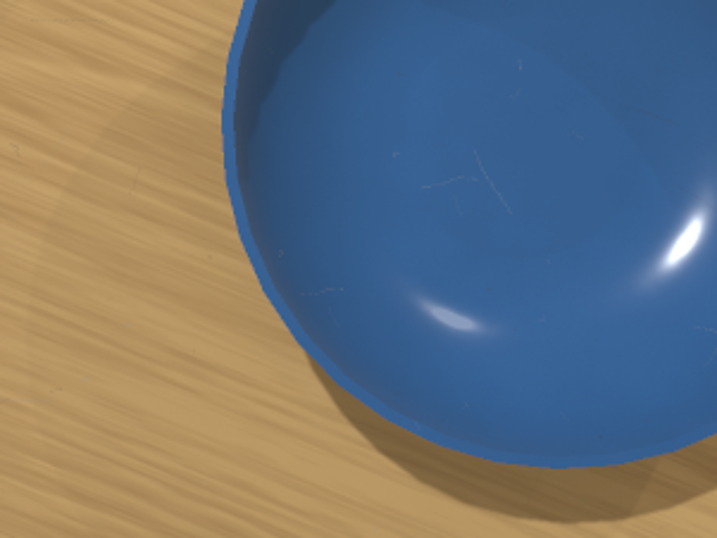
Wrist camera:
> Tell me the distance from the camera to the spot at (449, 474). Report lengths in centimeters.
30.4 centimeters.
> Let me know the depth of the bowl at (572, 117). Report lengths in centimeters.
29.8 centimeters.
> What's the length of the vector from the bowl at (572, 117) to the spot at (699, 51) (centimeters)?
3.8 centimeters.
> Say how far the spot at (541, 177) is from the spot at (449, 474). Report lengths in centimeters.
9.1 centimeters.
